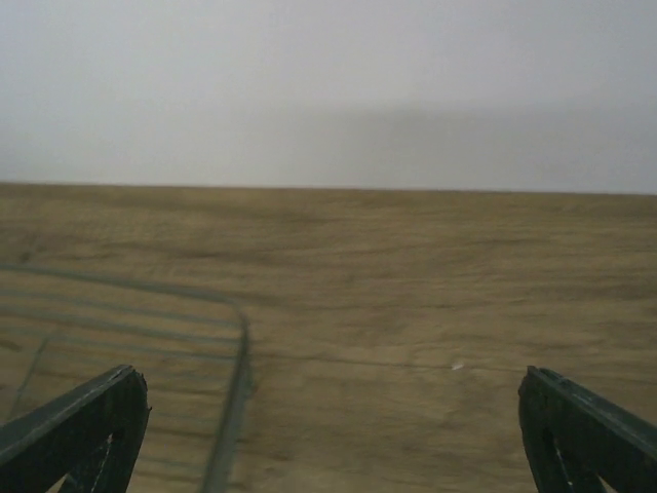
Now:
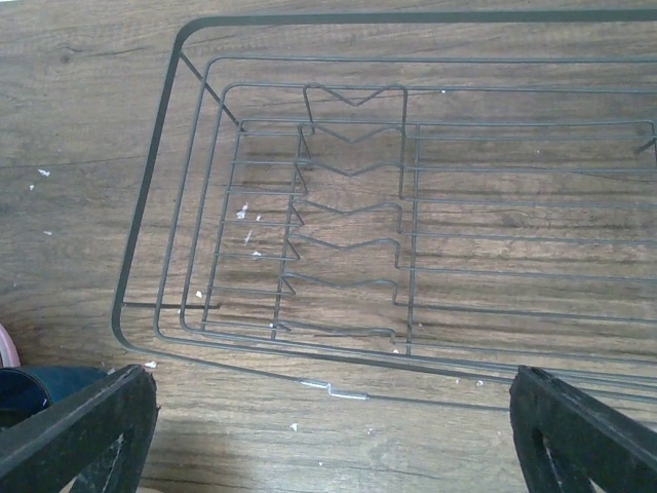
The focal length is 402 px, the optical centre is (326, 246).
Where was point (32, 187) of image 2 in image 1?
out of view
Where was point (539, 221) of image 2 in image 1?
out of view
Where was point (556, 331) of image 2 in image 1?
out of view
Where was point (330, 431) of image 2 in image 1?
out of view
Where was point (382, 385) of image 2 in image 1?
out of view
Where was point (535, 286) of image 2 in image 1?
out of view
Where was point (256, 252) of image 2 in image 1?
out of view
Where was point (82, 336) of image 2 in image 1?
out of view
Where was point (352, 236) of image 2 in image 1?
out of view
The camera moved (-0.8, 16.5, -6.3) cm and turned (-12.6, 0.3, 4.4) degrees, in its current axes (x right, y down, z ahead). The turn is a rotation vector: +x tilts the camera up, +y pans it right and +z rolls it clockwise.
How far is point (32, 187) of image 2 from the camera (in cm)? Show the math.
Same point in image 1: out of view, so can't triangulate
Estimated depth ≈ 42.5 cm
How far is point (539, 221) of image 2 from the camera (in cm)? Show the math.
Same point in image 1: out of view, so can't triangulate
Estimated depth ≈ 34.4 cm
